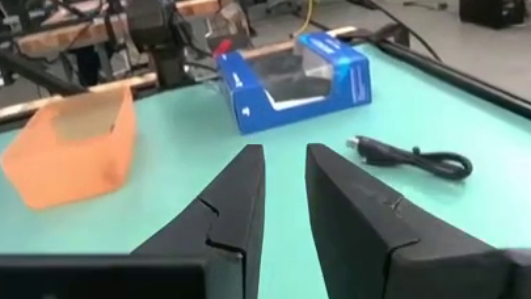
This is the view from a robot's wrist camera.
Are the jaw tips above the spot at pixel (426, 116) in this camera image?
No.
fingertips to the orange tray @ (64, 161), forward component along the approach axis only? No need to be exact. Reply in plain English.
Around 23 cm to go.
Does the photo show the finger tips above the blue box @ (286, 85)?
No.
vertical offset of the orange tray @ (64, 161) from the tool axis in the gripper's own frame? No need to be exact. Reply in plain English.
Move the gripper 13 cm down.
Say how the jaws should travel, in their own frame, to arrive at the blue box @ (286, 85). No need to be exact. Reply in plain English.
You'd move 2 cm right, 9 cm down and 32 cm forward.
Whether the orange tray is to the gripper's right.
No
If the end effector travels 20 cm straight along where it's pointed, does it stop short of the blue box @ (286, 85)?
Yes
